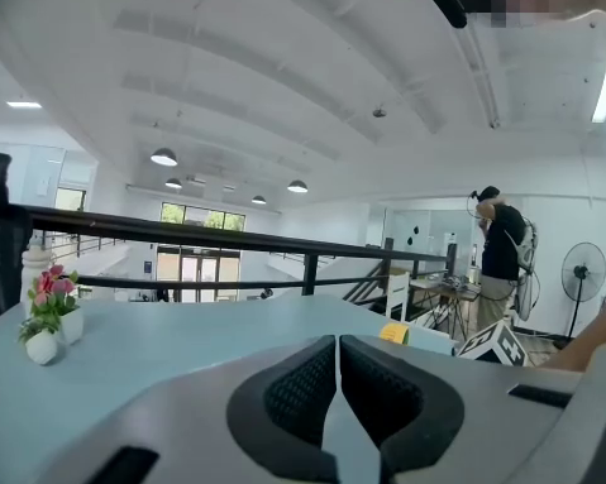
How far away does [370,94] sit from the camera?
8.712ft

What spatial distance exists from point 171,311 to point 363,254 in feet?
3.695

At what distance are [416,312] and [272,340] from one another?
239.8cm

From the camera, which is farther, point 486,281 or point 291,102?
point 291,102

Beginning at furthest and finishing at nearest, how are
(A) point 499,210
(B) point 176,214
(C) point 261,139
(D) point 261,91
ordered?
1. (B) point 176,214
2. (C) point 261,139
3. (D) point 261,91
4. (A) point 499,210

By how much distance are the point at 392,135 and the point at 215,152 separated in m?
4.580

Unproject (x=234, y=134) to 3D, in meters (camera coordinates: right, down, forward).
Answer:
(-1.725, -2.598, 4.264)

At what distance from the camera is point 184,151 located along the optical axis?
15.320ft

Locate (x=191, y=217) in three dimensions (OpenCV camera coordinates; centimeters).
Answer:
(-375.7, -79.5, 609.6)

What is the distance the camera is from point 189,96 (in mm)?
2916

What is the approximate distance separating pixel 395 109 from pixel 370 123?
69.9 centimetres

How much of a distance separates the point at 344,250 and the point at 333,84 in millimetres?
3108

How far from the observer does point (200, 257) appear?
6849mm

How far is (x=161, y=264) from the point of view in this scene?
243.91 inches

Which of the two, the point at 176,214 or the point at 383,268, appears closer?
the point at 383,268

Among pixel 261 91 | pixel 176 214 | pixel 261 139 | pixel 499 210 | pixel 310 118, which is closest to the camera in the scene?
pixel 499 210

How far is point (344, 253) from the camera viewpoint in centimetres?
116.6

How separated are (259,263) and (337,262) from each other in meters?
4.434

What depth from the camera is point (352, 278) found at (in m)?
1.254

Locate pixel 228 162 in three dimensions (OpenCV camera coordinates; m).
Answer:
(-2.282, -2.368, 5.423)

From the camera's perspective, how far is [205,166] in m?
5.508

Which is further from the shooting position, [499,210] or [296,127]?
[296,127]

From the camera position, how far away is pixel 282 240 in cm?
92.4
